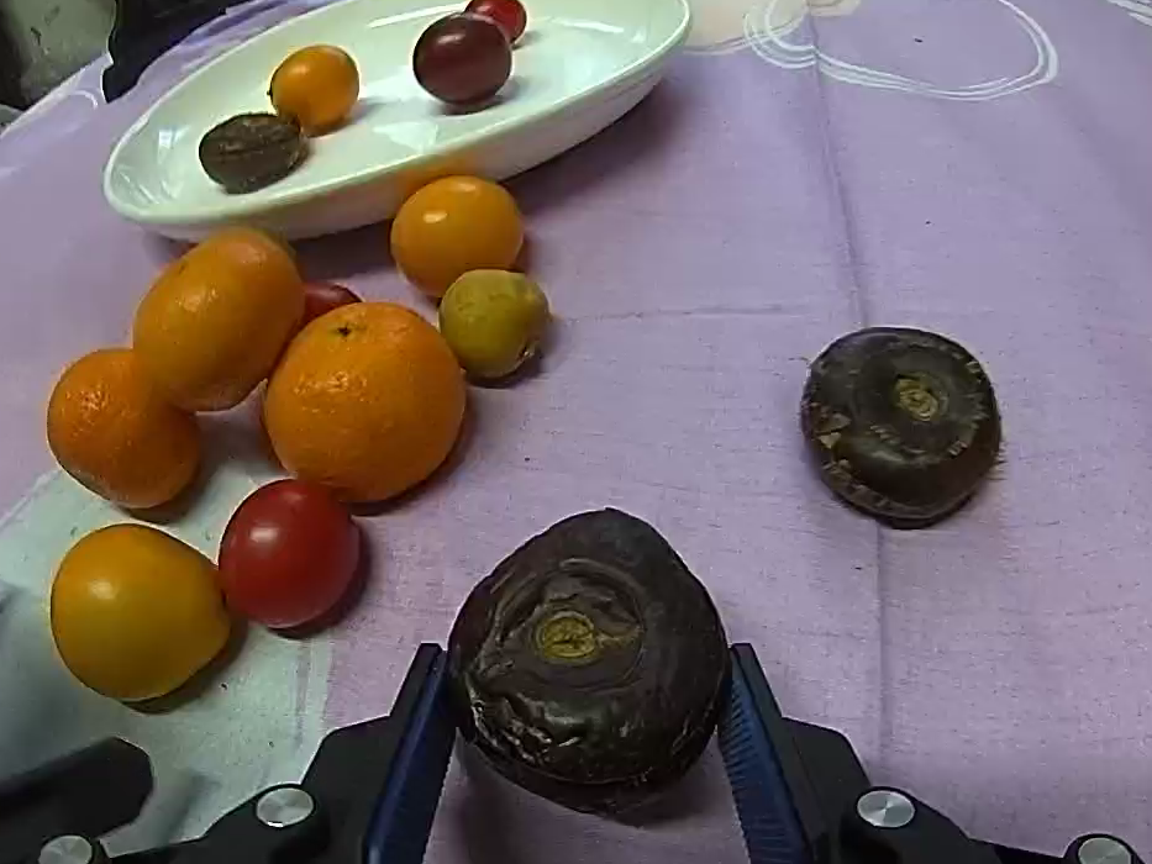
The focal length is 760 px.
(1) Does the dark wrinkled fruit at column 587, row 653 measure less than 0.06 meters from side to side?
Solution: Yep.
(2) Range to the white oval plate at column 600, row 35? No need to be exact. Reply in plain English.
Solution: It's roughly 0.31 meters from the lens.
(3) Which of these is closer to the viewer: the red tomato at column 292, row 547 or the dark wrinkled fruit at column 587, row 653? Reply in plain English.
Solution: Closer: the dark wrinkled fruit
